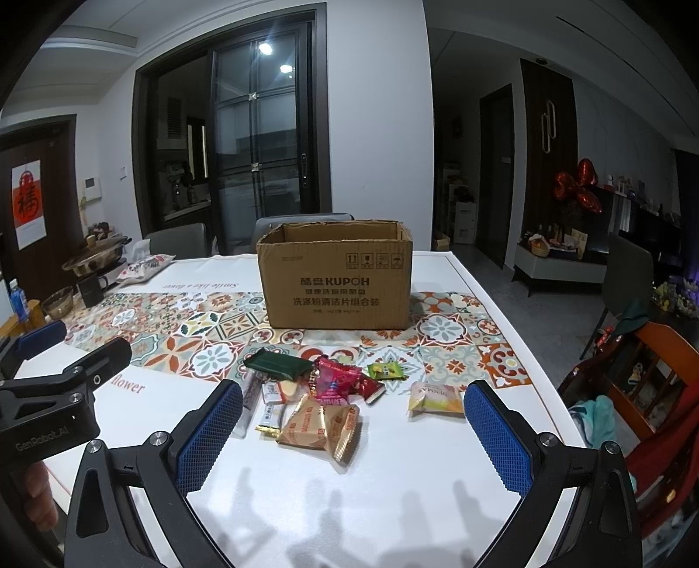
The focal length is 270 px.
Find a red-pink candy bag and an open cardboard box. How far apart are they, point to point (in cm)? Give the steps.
Red-pink candy bag: at (339, 381), depth ≈ 29.5 cm
Open cardboard box: at (337, 279), depth ≈ 39.7 cm
Gap across the image ≈ 12.3 cm
Depth gap = 39.7 - 29.5 = 10.2 cm
Total distance = √(gap across the image² + depth gap²) = √(12.3² + 10.2²) = 16.0 cm
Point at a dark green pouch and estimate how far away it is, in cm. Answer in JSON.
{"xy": [277, 365], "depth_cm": 34.3}
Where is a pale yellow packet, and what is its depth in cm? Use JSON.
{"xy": [437, 398], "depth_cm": 27.4}
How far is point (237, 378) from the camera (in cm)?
34.0
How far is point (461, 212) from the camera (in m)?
3.333
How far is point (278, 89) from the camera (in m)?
1.265
